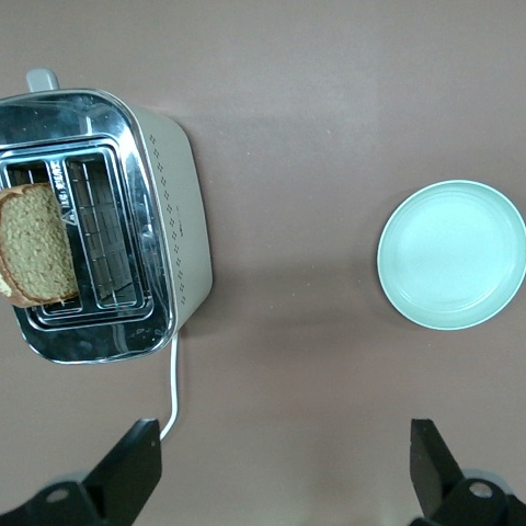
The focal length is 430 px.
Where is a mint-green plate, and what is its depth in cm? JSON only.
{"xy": [455, 241], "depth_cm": 56.5}
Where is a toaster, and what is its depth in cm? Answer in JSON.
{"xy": [116, 163], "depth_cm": 36.5}
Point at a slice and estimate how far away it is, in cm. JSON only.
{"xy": [19, 227], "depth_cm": 35.2}
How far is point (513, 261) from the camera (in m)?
0.56
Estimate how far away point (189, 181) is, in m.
0.49
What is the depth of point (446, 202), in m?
0.55
